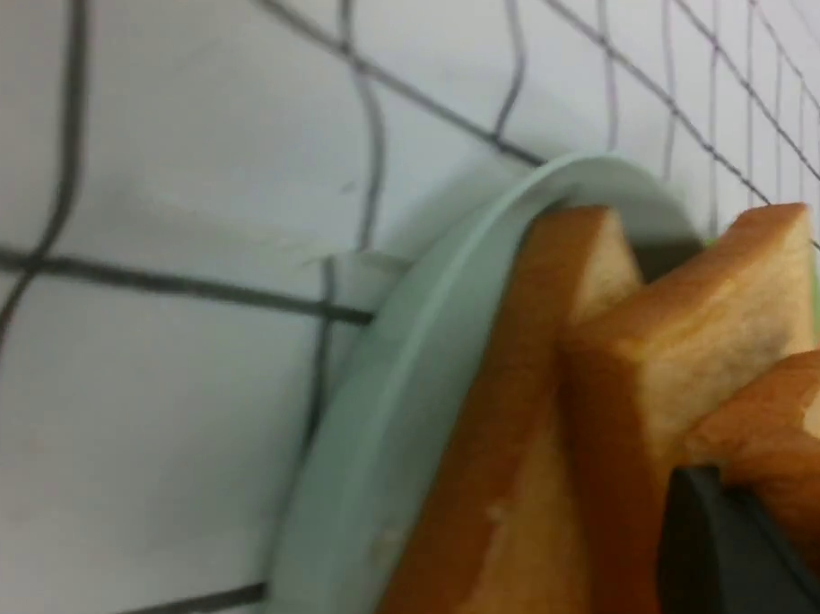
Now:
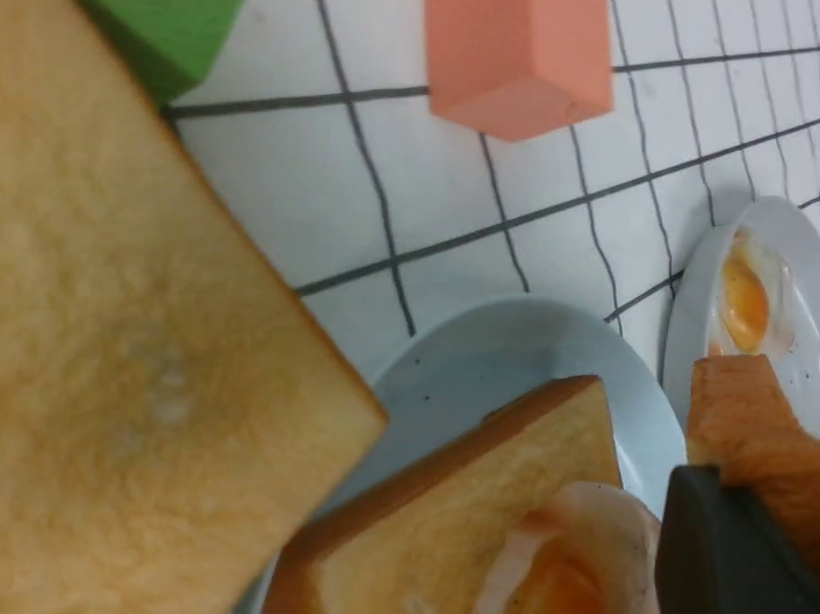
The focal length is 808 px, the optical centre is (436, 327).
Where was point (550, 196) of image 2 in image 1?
hidden
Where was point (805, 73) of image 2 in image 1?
out of view
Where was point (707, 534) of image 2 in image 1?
on the gripper
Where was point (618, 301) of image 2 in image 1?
hidden
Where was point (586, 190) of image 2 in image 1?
hidden
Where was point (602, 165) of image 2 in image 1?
hidden
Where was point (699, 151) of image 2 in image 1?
out of view
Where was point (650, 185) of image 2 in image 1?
out of view
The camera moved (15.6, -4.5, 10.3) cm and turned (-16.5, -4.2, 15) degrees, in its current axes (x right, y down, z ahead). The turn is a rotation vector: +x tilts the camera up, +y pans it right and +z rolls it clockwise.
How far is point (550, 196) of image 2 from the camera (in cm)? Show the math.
In image 1: hidden, so can't triangulate
Depth ≈ 25.7 cm
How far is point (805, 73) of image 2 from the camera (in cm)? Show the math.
In image 1: out of view, so can't triangulate
Depth ≈ 48.1 cm
